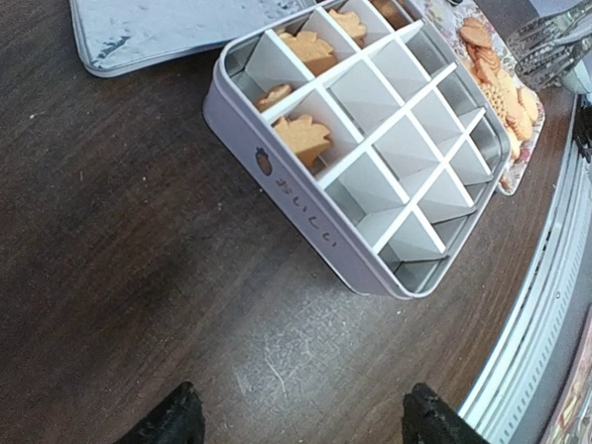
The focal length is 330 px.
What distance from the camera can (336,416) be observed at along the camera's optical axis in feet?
0.691

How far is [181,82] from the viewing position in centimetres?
20.0

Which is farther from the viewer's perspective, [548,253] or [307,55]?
[548,253]

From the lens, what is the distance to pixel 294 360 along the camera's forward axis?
8.09 inches

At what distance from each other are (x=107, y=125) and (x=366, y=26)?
193mm

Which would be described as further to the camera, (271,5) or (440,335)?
(440,335)

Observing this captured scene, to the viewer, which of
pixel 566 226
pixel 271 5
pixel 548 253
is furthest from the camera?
pixel 566 226

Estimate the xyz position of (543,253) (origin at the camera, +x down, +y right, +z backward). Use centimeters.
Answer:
(3.7, 31.2, -34.0)

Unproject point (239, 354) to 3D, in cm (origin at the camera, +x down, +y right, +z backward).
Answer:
(8.1, -3.5, -19.3)

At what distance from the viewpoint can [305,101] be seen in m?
0.188

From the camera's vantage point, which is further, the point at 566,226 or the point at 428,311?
the point at 566,226

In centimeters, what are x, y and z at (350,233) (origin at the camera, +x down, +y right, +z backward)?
(0.6, 2.8, -17.1)

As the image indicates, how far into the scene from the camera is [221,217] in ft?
0.657

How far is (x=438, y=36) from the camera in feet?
0.745

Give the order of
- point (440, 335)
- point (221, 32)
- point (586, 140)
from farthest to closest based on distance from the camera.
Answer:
point (586, 140) > point (440, 335) > point (221, 32)

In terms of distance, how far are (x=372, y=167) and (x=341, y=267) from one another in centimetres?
6.5

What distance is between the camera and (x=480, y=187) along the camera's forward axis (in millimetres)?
237

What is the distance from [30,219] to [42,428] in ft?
0.424

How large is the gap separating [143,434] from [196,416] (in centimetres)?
3.0

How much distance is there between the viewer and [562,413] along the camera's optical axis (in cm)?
32.0

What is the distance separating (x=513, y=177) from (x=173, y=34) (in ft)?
1.153

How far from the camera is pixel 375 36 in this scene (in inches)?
8.63

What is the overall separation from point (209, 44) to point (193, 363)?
0.685 feet
